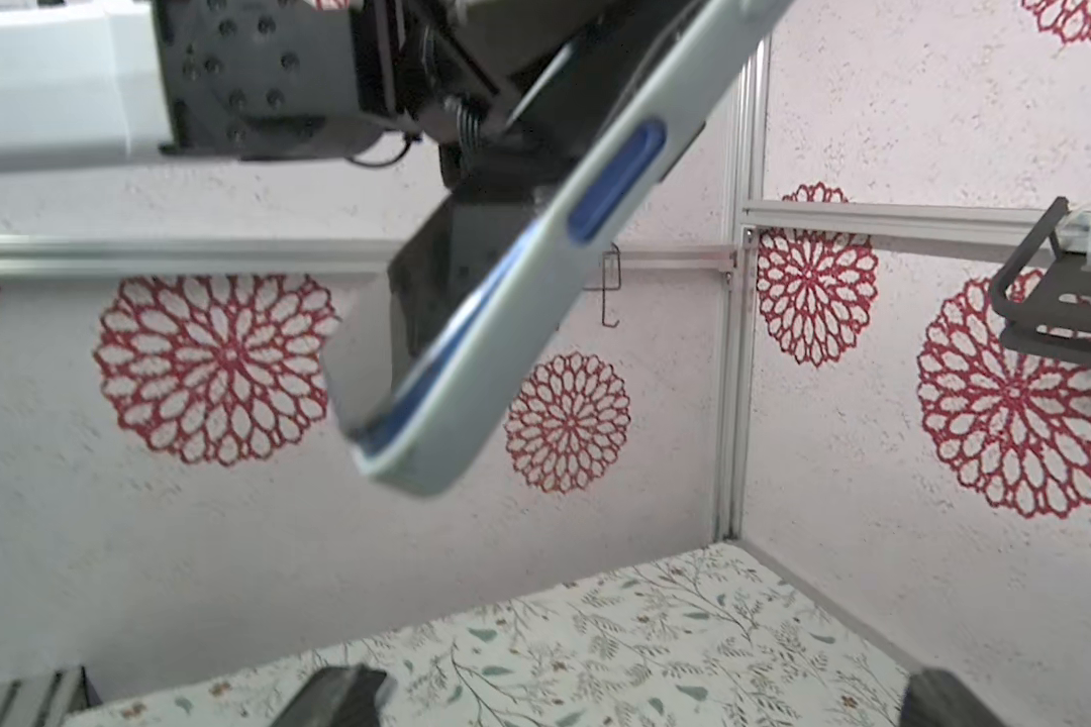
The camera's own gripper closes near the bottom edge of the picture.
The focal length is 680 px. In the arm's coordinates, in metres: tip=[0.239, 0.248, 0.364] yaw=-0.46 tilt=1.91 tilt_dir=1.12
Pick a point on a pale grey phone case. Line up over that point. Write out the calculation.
Pale grey phone case: pixel (729, 37)
Where the gripper would land: below the picture
Error right in the picture ≈ 0.013 m
Error up in the picture ≈ 0.021 m
Picture right, in the arm's axes = (cos(yaw), sin(yaw)) = (cos(-0.46), sin(-0.46)) = (0.896, -0.444)
Picture up, in the arm's axes = (-sin(yaw), cos(yaw)) = (0.444, 0.896)
Move = error right · picture right + error up · picture up = 0.013 · (0.896, -0.444) + 0.021 · (0.444, 0.896) = (0.021, 0.013) m
Goal = tip + move = (0.239, 0.248) + (0.021, 0.013) = (0.260, 0.261) m
Length of the move = √(0.021² + 0.013²) = 0.025 m
Lined up to begin with (within 0.02 m)? 0.025 ≥ 0.02, so no
